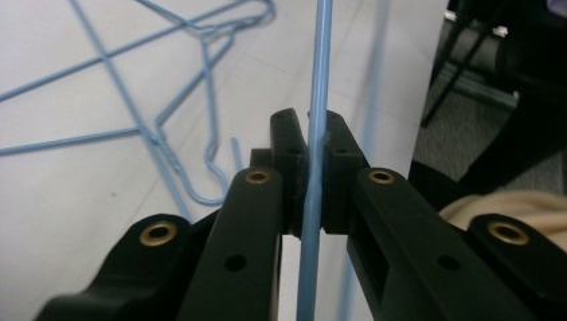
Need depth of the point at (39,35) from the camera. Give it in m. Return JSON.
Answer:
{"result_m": 0.297}
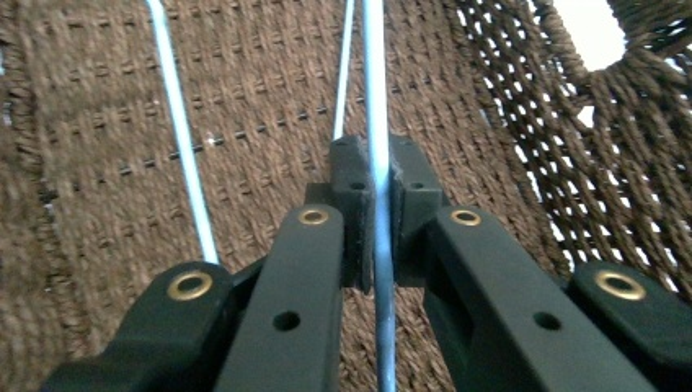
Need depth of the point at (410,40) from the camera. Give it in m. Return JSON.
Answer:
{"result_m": 0.225}
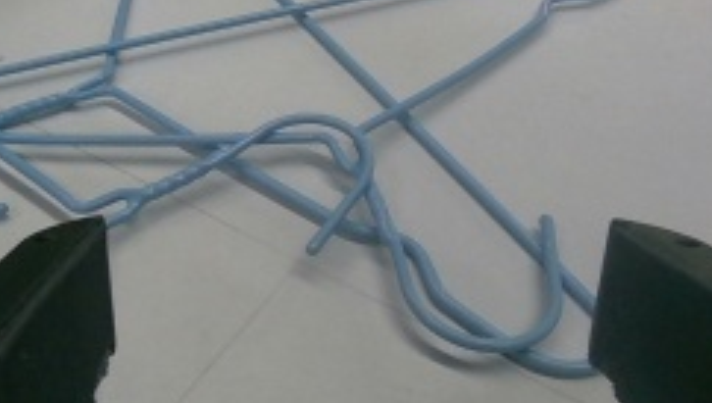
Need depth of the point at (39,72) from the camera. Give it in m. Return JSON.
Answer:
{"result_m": 0.282}
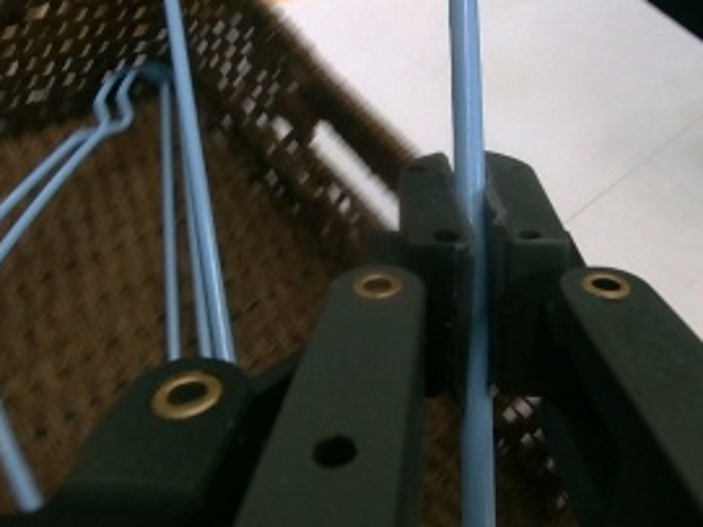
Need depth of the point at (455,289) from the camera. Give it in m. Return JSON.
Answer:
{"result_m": 0.089}
